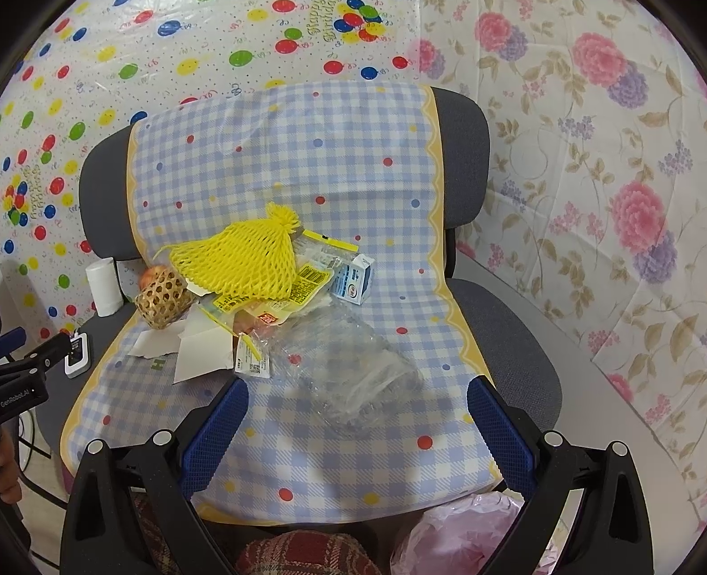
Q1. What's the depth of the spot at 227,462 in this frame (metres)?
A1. 0.216 m

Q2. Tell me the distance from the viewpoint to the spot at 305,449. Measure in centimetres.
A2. 22.7 cm

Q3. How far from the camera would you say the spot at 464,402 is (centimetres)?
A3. 26.7 cm

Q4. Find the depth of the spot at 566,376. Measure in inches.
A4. 16.6 in

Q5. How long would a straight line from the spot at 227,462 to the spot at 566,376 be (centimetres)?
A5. 60.3 cm

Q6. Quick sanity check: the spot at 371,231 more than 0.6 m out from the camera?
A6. No

